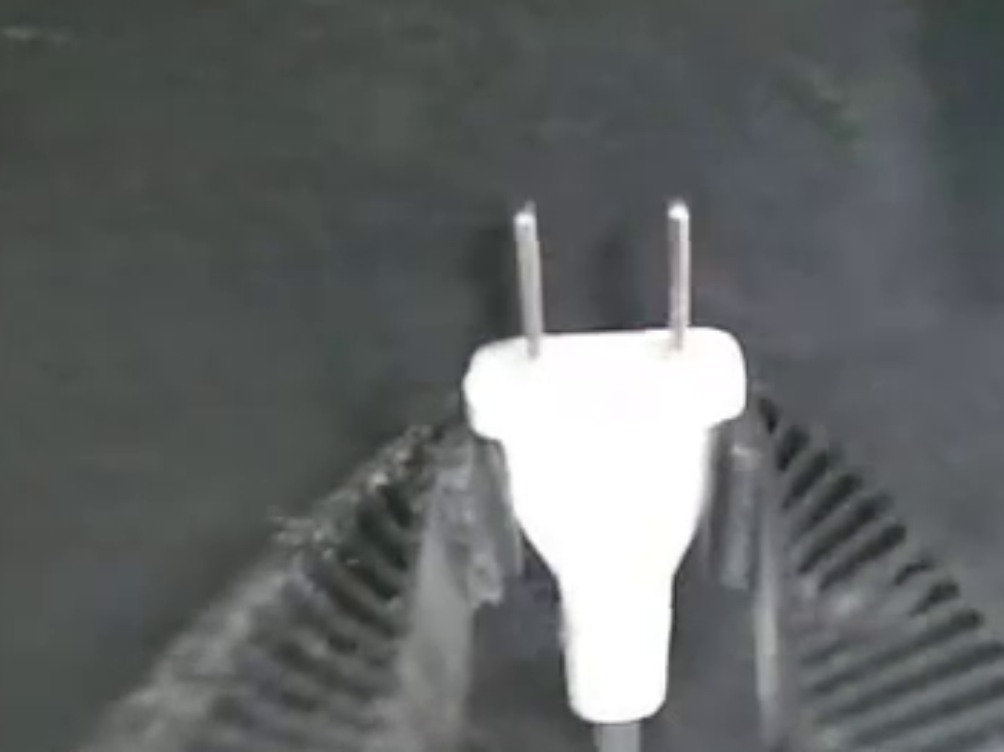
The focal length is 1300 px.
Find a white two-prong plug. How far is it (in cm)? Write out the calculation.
Pixel: (606, 417)
Opposite edges: (470, 417), (706, 481)
Apparent size = sqrt((706 - 470)^2 + (481 - 417)^2) = 245 px
Physical size ≈ 2.2 cm
Depth = focal length * physical size / apparent size = 1300 * 2.2 / 245 = 11.7 cm
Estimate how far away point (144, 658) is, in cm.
12.2
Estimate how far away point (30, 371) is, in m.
0.114
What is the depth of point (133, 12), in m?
0.109
